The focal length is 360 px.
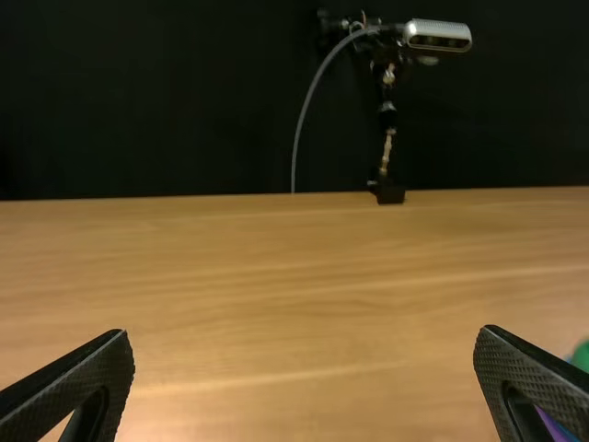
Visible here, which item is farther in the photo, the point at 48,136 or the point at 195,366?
the point at 48,136

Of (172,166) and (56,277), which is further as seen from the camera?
(172,166)

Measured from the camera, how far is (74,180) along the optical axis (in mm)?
647

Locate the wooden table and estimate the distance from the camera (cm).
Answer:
[304,286], 42.8 cm

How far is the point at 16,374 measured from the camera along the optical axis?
312 millimetres

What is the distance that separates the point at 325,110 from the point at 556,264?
43.4cm

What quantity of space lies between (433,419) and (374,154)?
0.508 metres

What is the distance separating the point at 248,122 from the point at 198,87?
4.03 inches

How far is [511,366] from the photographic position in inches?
2.65

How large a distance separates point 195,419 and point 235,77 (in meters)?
0.510

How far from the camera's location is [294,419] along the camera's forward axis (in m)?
0.292

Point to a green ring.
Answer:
[582,355]

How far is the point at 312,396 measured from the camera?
310 millimetres

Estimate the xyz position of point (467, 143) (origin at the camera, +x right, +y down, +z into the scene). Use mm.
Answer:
(352, -157, 740)

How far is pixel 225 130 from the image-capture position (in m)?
0.648

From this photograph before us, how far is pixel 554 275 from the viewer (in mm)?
469

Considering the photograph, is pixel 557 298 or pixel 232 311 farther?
pixel 557 298

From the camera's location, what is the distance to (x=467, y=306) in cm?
41.4

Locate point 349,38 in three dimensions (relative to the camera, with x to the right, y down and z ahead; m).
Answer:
(0.072, -0.254, 0.502)
